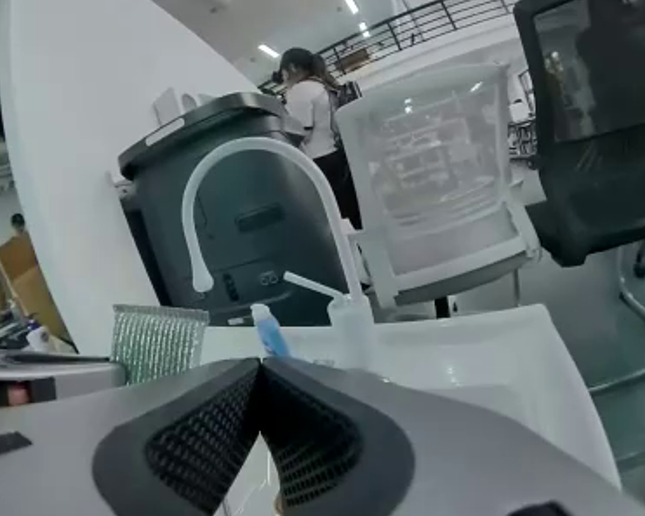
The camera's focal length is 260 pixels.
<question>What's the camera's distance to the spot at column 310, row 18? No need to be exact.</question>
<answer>389 cm</answer>
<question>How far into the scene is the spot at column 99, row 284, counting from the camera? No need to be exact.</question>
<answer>52 cm</answer>
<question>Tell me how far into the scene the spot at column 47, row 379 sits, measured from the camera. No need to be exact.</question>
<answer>10 cm</answer>
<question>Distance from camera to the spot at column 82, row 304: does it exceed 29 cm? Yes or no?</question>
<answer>yes</answer>
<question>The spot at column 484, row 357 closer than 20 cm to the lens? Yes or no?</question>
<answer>no</answer>
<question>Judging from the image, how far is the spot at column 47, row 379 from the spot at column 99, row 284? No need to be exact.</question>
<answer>57 cm</answer>
